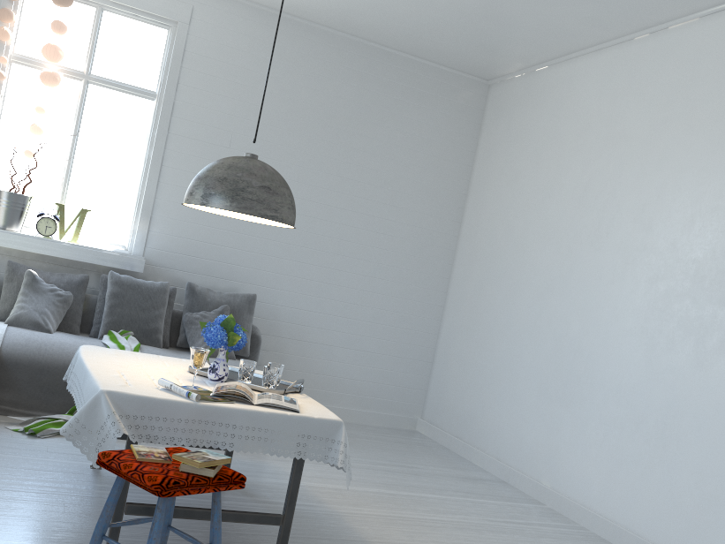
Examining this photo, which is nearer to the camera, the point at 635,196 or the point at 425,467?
the point at 635,196

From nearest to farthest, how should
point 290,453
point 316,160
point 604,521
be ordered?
1. point 290,453
2. point 604,521
3. point 316,160

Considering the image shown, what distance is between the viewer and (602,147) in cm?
618

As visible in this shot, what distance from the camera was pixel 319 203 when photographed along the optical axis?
24.8ft

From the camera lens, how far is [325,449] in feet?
12.0

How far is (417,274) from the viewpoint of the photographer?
797 cm

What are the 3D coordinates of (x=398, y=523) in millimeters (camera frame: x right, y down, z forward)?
(219, 1517, 4682)

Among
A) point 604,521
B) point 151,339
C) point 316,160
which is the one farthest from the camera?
point 316,160

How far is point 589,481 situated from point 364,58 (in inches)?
174

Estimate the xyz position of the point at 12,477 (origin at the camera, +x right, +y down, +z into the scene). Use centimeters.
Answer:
(-185, 109, 413)

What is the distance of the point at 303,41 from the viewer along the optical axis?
7402mm

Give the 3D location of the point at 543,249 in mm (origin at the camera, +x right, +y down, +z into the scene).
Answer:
(1540, -191, 6649)

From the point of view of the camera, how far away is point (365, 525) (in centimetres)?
452

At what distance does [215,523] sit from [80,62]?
198 inches

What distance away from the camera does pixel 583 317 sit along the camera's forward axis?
5982 millimetres

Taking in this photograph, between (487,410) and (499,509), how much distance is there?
1524 millimetres

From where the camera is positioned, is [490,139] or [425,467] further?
[490,139]

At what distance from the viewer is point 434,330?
8.08 meters

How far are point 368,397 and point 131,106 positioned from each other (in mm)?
3552

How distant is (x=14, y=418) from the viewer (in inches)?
203

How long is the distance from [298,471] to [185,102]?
14.4ft

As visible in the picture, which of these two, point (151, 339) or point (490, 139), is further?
point (490, 139)

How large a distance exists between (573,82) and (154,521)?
533cm
